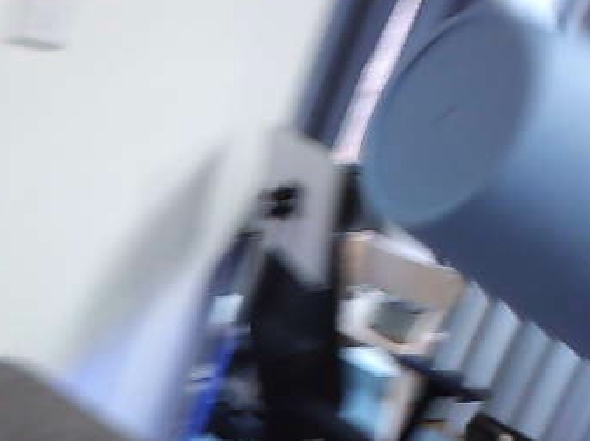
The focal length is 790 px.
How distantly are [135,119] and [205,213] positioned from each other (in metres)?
0.307

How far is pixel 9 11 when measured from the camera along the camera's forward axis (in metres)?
0.901

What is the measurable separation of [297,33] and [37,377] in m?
0.761

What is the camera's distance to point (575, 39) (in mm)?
203

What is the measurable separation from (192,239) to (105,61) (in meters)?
0.446

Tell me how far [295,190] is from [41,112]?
53.8 cm

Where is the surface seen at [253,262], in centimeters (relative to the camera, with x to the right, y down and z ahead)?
(-8.0, 8.2, 154.3)

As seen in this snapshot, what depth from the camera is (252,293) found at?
1.549 meters

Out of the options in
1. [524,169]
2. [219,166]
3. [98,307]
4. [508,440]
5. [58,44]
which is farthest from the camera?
[219,166]

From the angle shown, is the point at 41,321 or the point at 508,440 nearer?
the point at 508,440

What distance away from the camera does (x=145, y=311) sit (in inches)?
54.70

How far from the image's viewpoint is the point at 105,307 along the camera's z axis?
1292mm

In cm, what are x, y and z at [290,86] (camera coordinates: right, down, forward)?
(-1.0, -25.1, 151.5)

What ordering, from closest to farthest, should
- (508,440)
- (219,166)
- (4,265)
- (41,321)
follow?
(508,440), (4,265), (41,321), (219,166)

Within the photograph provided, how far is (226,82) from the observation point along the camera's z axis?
1.324 meters

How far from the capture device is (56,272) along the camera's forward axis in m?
1.154

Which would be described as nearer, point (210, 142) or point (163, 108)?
point (163, 108)

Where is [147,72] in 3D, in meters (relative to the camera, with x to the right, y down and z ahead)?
(-0.211, -0.212, 1.140)

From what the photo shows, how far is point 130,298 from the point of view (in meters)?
1.338

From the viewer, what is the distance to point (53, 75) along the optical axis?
993mm

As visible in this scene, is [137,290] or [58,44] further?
[137,290]

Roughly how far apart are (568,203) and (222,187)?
126.6cm

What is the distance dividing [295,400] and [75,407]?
0.572 metres
